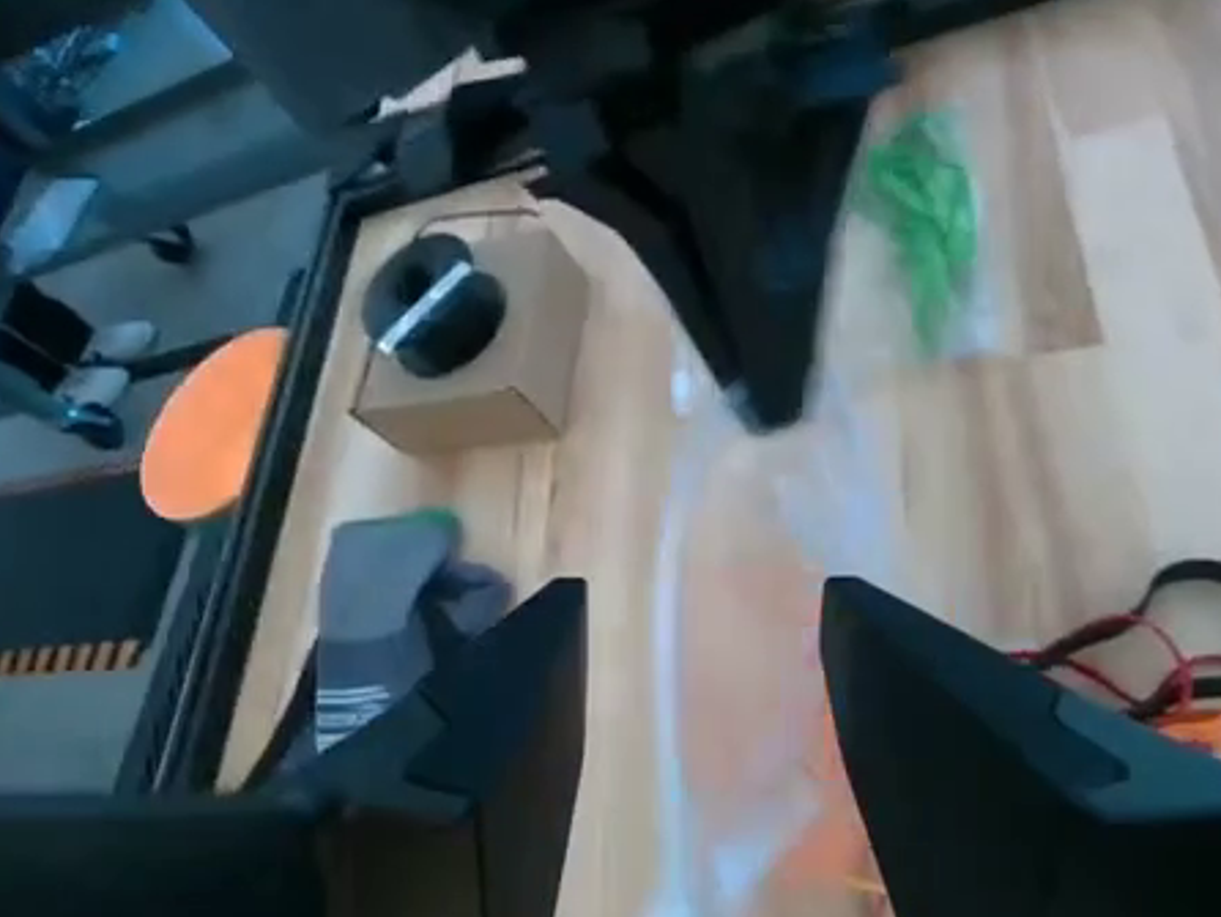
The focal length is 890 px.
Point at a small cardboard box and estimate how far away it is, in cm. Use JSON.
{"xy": [496, 403], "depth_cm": 44.8}
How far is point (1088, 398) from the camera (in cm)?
36.3
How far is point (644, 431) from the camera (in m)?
0.451
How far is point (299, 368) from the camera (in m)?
0.576
